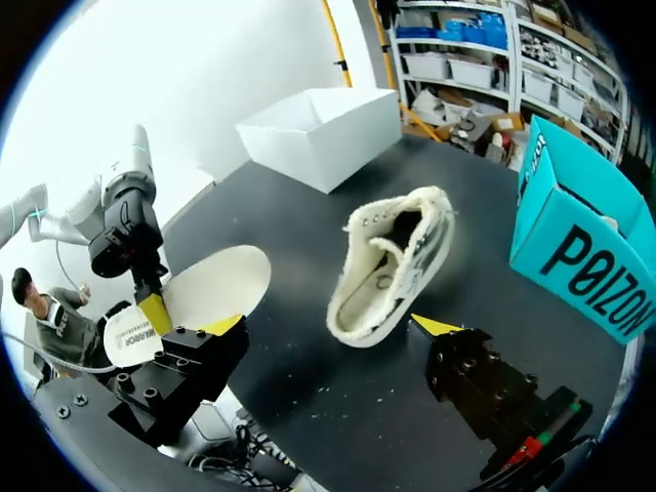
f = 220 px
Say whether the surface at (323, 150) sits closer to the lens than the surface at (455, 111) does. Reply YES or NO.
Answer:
YES.
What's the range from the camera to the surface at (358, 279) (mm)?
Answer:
About 267 millimetres.
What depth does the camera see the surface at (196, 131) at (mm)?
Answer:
About 1099 millimetres.
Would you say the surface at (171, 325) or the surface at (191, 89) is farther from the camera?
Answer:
The surface at (191, 89).
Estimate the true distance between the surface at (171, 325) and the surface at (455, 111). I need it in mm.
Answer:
About 2377 millimetres.
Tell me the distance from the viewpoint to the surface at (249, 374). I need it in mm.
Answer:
About 245 millimetres.
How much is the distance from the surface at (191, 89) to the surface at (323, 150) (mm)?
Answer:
About 1311 millimetres.
